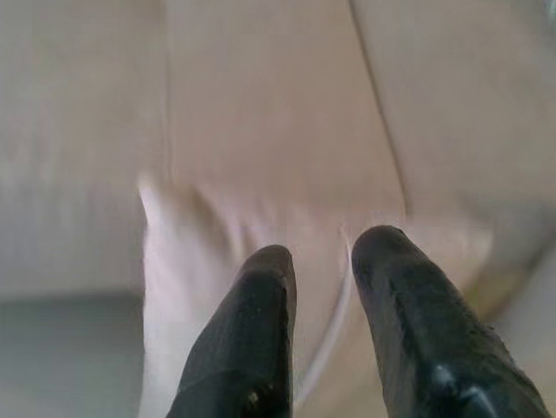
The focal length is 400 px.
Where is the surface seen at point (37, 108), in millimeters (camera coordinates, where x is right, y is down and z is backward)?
(-225, -94, -374)

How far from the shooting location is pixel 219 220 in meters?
0.358

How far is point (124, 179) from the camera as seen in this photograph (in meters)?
0.370

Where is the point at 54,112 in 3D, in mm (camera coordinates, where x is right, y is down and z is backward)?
(-212, -91, -378)

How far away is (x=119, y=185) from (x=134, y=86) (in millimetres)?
120

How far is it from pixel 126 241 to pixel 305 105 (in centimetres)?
26.4

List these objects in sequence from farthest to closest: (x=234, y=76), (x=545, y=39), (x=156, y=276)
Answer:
(x=545, y=39) > (x=234, y=76) > (x=156, y=276)

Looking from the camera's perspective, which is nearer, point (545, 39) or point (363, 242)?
point (363, 242)

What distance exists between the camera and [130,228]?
1.154 feet

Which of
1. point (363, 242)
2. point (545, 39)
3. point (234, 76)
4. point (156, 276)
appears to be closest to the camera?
point (363, 242)

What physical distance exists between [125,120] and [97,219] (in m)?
0.110

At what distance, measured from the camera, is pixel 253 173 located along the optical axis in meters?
0.415

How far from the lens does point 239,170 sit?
41.2cm

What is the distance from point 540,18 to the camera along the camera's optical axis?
840 mm

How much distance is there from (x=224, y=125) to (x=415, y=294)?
0.391m

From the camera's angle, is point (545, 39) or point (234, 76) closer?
point (234, 76)

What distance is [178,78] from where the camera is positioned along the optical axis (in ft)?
1.455

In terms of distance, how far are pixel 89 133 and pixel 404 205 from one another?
0.351 metres

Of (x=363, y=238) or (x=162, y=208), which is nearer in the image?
(x=363, y=238)

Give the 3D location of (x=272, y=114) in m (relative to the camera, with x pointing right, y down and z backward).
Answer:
(-0.006, -0.109, -0.460)

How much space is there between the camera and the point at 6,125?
358mm

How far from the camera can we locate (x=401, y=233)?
0.309 ft

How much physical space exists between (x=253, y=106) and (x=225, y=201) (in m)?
0.140
